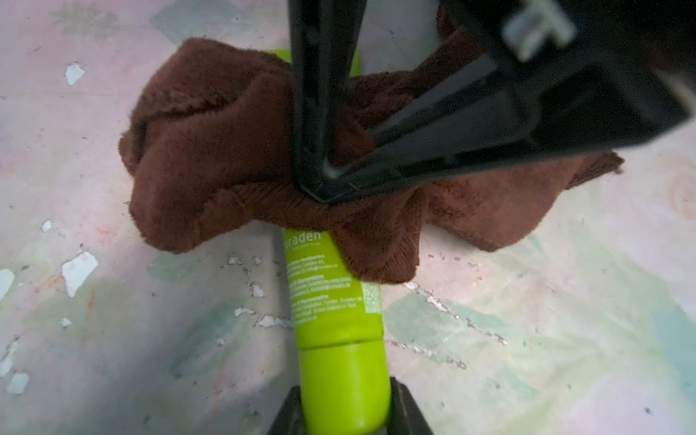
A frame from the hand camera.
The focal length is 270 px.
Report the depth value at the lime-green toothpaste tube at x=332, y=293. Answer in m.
0.085
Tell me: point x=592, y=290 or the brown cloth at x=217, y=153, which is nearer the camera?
brown cloth at x=217, y=153
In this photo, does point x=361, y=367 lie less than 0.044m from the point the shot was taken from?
no
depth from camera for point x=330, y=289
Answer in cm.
8.5
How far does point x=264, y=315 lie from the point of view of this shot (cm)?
10.4
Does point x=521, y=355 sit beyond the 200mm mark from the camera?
no
